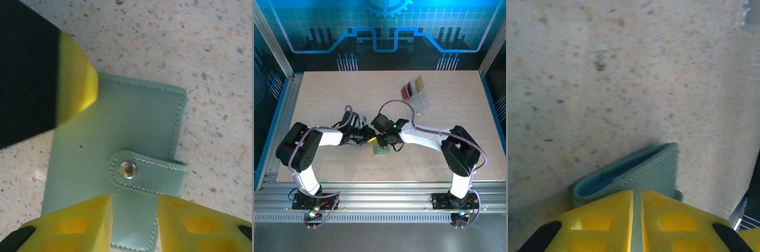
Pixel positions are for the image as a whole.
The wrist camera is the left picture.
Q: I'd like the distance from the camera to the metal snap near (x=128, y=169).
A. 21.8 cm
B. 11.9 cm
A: B
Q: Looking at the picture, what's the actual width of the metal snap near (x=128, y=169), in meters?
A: 0.010 m.
